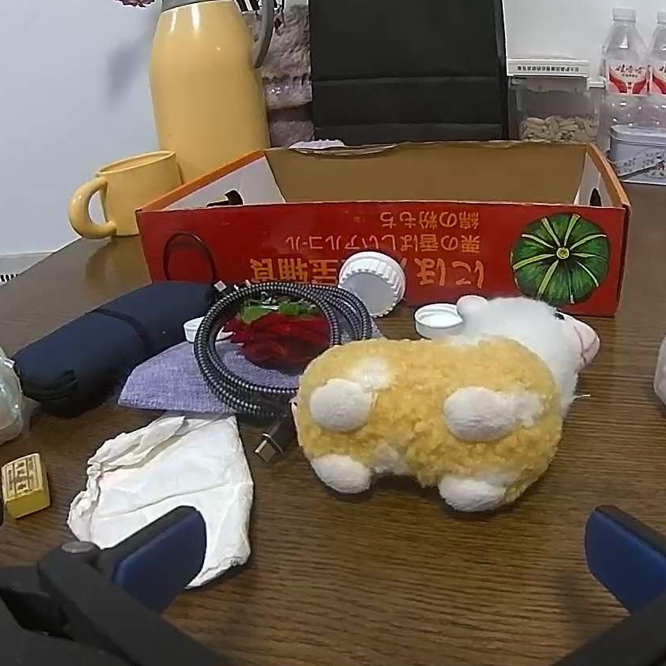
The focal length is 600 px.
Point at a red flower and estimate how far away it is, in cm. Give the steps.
Location: (272, 341)
Edge pixels: (231, 337), (328, 343)
Span in pixels = √((328 − 231)² + (343 − 337)²) = 97 px
True span ≈ 5.2 cm
Distance from the camera = focal length × true span / span in pixels = 600 × 5.2 / 97 = 32.2 cm
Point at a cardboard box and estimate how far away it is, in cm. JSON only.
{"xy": [494, 219], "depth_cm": 33.3}
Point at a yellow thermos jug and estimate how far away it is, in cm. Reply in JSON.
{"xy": [206, 82], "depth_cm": 60.0}
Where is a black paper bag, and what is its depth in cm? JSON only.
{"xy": [405, 10], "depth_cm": 65.2}
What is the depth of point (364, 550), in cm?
20.7
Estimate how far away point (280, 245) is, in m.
0.375
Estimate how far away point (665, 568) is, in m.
0.096
